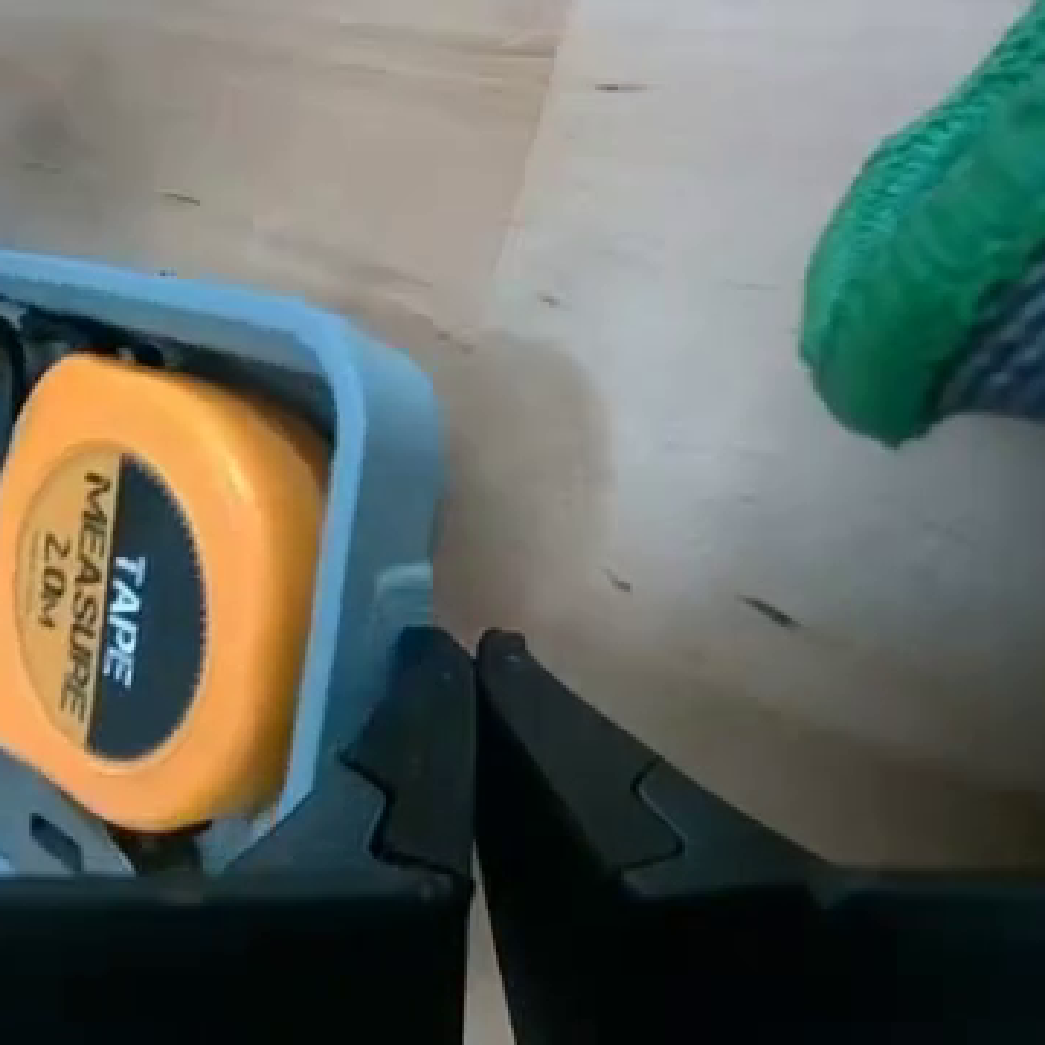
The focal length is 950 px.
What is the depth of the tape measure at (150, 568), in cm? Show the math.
Real size ≈ 5.3 cm
Opposite edges: (110, 819), (182, 375)
Apparent size = √((182 - 110)² + (819 - 375)²) = 450 px
Depth = focal length × real size / apparent size = 950 × 5.3 / 450 = 11.2 cm
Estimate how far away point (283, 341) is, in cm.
9.7
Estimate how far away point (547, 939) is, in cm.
7.2
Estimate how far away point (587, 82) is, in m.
0.102
